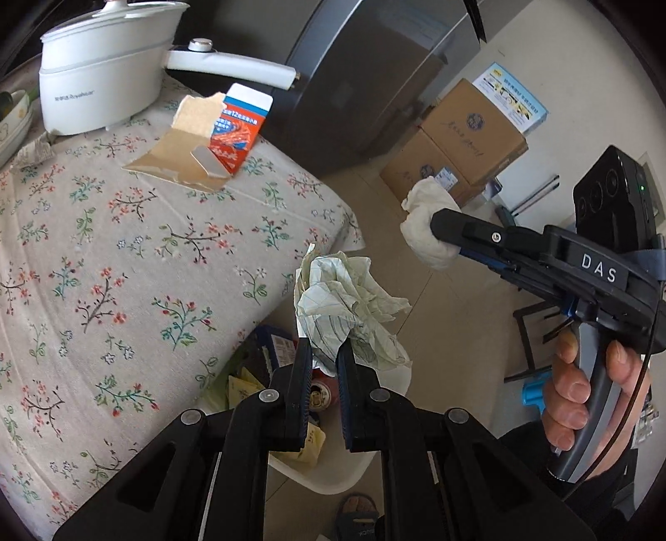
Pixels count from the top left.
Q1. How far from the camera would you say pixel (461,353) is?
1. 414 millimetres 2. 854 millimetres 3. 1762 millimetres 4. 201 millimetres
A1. 2

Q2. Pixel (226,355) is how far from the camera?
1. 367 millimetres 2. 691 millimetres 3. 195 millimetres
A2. 3

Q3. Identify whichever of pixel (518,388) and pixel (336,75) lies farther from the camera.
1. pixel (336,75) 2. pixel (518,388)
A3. 2

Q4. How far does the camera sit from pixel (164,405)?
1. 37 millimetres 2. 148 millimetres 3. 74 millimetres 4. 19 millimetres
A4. 2

